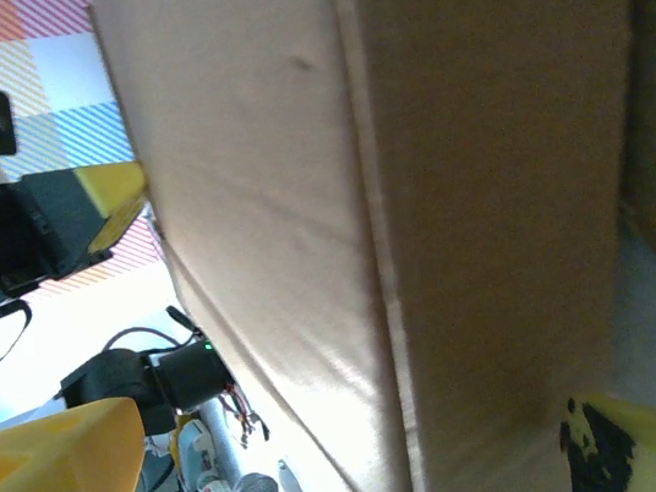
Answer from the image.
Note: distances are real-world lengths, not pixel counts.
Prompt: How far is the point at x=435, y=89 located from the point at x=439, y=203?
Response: The distance is about 17 mm.

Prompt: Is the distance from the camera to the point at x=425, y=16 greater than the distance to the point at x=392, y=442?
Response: no

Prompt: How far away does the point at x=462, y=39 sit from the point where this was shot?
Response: Its depth is about 67 mm.

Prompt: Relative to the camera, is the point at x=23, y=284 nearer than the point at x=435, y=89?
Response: no

